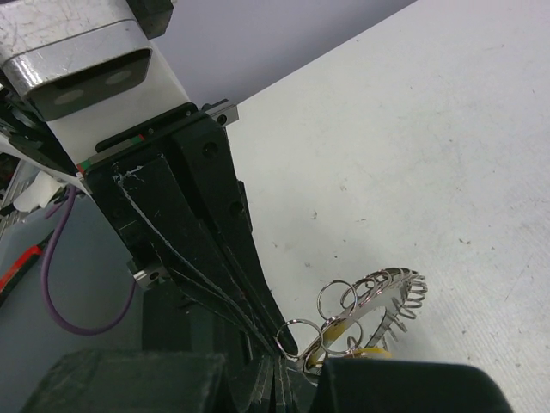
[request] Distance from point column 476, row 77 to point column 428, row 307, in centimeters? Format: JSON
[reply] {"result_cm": 28.7}
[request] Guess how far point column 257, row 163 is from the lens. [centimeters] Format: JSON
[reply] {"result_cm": 49.4}
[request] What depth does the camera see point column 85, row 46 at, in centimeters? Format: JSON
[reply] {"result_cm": 9.7}
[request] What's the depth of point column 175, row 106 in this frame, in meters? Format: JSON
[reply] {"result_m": 0.150}
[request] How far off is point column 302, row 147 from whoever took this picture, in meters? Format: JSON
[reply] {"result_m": 0.470}
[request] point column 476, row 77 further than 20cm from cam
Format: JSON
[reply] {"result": true}
